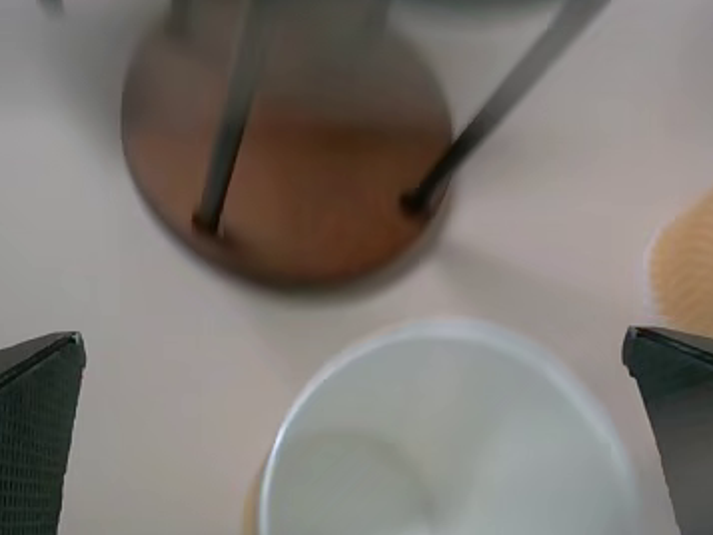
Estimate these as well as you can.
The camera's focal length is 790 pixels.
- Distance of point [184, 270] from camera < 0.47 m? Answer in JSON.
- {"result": true}
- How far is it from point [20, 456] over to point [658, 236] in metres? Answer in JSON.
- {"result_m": 0.246}
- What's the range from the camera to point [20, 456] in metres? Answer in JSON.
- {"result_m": 0.077}
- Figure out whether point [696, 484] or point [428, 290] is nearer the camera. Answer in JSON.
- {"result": "point [696, 484]"}
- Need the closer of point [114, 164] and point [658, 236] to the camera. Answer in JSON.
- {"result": "point [114, 164]"}
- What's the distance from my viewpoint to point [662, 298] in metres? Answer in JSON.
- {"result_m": 0.273}
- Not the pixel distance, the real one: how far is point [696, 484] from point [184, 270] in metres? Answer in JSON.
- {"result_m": 0.167}
